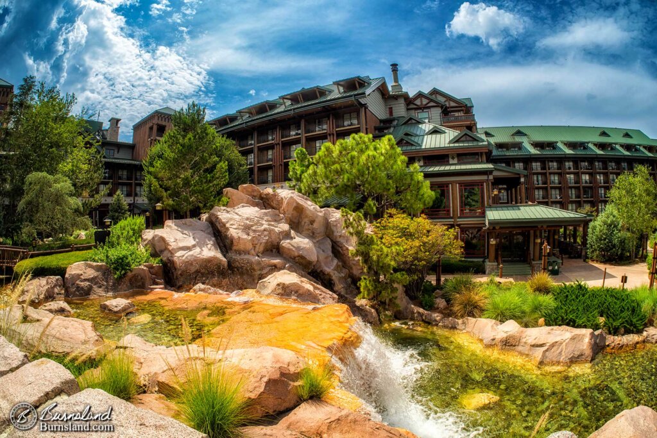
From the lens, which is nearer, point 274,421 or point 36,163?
point 274,421

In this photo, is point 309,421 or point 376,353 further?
point 376,353

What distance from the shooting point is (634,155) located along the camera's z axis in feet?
175

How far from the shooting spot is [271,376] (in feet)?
17.8

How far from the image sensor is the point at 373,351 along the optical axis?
379 inches

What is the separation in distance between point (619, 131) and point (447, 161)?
49686 mm

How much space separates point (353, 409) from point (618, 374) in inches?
342

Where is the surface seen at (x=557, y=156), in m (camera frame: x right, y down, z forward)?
(33.74, -9.16, 51.44)

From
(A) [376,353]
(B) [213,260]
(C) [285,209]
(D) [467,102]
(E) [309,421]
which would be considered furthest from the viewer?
(D) [467,102]

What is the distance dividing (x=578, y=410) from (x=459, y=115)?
3662 cm

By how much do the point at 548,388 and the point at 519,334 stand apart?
2.69 m

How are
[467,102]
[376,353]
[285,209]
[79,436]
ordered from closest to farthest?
[79,436]
[376,353]
[285,209]
[467,102]

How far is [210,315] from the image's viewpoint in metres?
10.6

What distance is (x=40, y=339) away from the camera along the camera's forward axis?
4500mm

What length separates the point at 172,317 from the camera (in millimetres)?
10680

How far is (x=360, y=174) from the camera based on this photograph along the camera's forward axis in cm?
2153

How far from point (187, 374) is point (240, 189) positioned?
1571 cm

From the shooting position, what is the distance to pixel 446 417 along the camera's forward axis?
7.62m

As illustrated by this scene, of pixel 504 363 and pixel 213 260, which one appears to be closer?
pixel 504 363

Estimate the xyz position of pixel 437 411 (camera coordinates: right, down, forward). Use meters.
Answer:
(2.47, 4.34, 7.89)

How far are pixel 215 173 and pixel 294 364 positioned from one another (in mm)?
18321

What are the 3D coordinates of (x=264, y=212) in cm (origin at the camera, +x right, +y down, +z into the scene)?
(-324, -32, 1759)

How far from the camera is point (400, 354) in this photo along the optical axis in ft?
36.4
